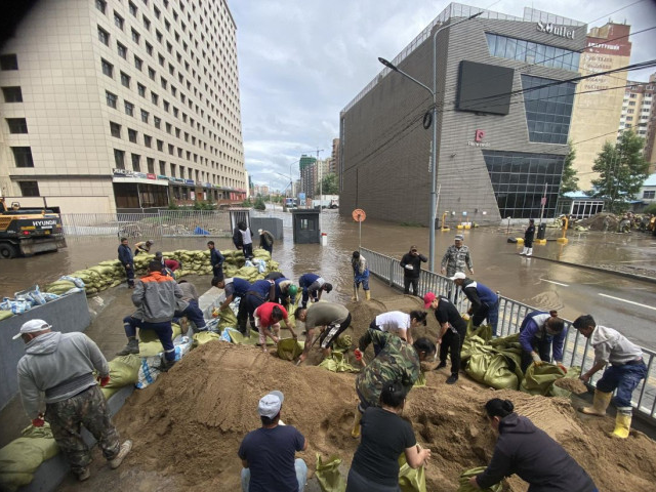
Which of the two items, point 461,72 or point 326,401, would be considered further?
point 461,72

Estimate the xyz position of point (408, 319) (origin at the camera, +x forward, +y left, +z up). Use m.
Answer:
(4.12, -1.17, -1.06)

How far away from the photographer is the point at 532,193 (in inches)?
1120

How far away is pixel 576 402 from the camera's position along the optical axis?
3.62 meters

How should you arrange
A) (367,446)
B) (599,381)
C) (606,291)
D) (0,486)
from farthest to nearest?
(606,291) > (599,381) > (0,486) > (367,446)

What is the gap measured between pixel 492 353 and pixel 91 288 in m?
9.99

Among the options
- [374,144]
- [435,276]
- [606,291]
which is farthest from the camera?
[374,144]

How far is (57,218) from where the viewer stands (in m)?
13.8

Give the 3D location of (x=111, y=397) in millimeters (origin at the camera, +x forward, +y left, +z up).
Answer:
(3591, 2663, -1863)

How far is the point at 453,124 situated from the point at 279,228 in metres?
19.0

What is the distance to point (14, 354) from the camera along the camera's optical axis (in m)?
4.30

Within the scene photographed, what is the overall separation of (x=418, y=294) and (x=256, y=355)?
192 inches

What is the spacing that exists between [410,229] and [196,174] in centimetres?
3293

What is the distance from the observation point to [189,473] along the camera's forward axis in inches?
112

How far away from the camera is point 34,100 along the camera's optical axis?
2270 cm

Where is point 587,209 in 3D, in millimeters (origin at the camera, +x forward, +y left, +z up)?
(33748, -31095, 4330)

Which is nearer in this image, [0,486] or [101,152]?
[0,486]

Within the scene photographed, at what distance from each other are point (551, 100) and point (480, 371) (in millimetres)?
33326

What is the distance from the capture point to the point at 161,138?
32.7 m

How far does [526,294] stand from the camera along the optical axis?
8.30m

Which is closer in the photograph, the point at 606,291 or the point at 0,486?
the point at 0,486

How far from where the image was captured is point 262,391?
11.1 ft

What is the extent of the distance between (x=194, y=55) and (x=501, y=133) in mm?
42921
